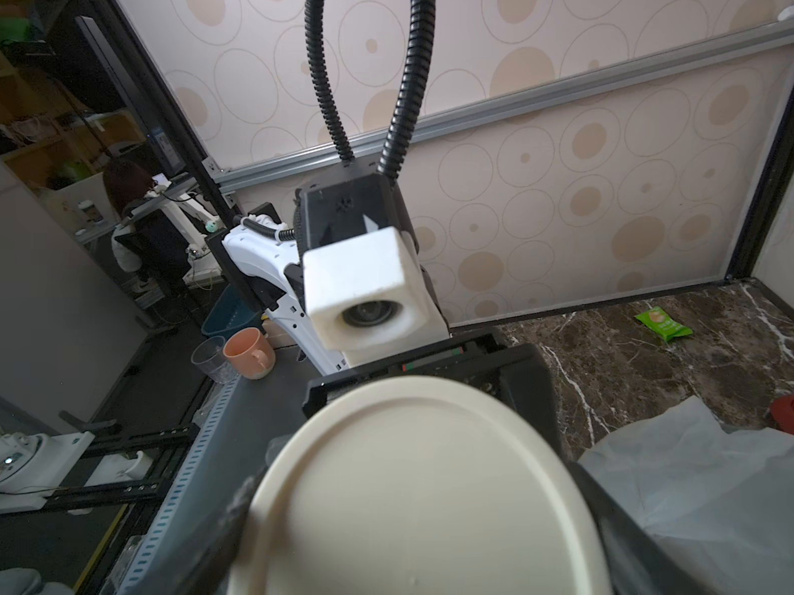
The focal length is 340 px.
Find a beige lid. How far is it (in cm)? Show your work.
Location: (415, 493)
Endpoints: (260, 485), (575, 485)
Size in pixels = 575 − 260 = 315 px
Physical size ≈ 7.1 cm
Distance = focal length × physical size / size in pixels = 340 × 7.1 / 315 = 7.7 cm
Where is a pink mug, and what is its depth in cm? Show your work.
Location: (247, 348)
Endpoints: (235, 333), (266, 373)
Size in pixels = √((266 − 235)² + (373 − 333)²) = 51 px
Physical size ≈ 11.7 cm
Distance = focal length × physical size / size in pixels = 340 × 11.7 / 51 = 78.0 cm
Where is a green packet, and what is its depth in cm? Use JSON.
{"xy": [657, 319], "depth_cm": 66.9}
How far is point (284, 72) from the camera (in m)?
0.55
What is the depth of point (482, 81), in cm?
55.2
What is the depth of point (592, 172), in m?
0.64
